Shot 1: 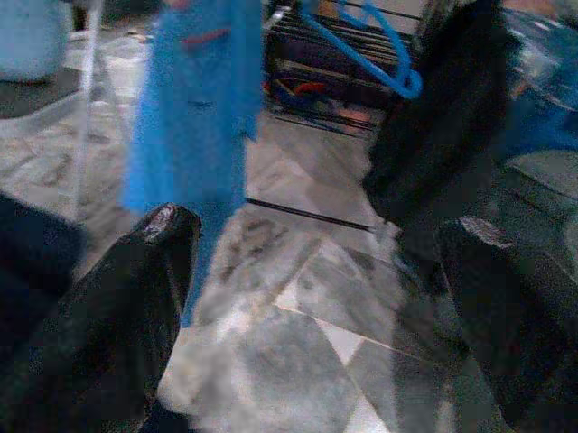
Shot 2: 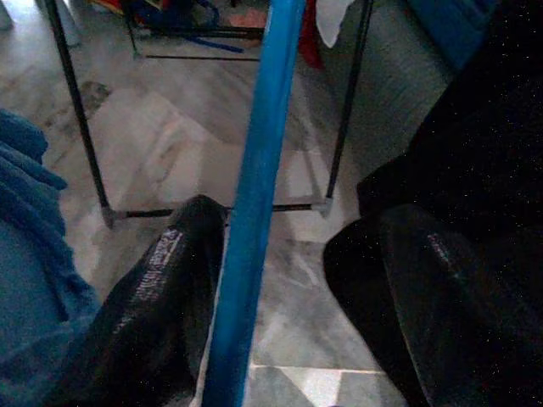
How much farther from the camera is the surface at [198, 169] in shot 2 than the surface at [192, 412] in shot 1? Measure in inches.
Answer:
7.4 inches
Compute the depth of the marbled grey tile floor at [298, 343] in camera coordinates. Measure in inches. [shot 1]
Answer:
~33.3 inches
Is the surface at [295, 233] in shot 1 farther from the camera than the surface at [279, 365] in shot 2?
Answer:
yes
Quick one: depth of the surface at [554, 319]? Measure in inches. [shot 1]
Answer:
~2.4 inches
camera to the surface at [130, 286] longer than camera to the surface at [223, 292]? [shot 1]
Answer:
no
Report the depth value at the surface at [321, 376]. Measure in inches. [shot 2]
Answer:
~26.1 inches
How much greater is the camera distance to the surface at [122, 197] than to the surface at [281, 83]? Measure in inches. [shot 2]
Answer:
~29.2 inches
